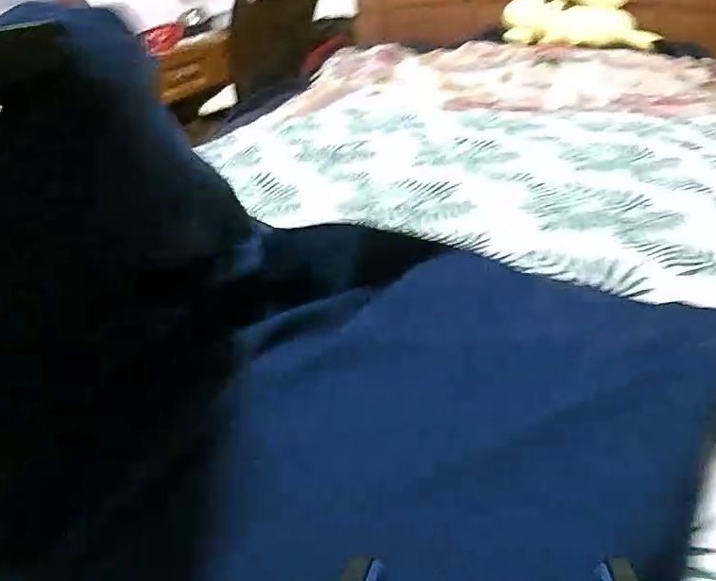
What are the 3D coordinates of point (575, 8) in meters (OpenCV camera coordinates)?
(0.582, -0.883, 1.531)

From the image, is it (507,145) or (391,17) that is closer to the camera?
(507,145)

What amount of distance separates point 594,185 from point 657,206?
8.5 cm

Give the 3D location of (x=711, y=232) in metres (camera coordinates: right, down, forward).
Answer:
(0.290, -0.062, 0.428)

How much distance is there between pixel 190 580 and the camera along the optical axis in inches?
5.58

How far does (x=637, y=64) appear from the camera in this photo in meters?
1.343

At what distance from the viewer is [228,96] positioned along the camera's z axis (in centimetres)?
182.0

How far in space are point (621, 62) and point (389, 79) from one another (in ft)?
1.997

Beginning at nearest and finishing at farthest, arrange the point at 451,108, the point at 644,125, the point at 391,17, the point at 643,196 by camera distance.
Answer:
the point at 643,196
the point at 644,125
the point at 451,108
the point at 391,17

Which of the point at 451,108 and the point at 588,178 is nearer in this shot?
the point at 588,178

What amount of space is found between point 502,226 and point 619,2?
1.422 m

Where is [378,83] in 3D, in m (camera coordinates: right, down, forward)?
(0.031, -0.561, 1.518)

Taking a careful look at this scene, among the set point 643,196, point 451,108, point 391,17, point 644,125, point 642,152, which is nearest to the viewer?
point 643,196

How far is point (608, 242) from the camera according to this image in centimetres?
43.4

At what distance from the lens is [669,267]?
1.250 ft

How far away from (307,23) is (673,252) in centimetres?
160.1

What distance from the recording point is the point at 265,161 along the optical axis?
857mm

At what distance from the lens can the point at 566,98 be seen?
3.702 feet

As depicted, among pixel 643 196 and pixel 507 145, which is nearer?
pixel 643 196

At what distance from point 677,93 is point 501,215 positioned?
0.961 metres

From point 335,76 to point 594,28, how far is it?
742mm

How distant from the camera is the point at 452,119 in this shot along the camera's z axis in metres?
0.953

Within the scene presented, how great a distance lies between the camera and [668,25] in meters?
1.525
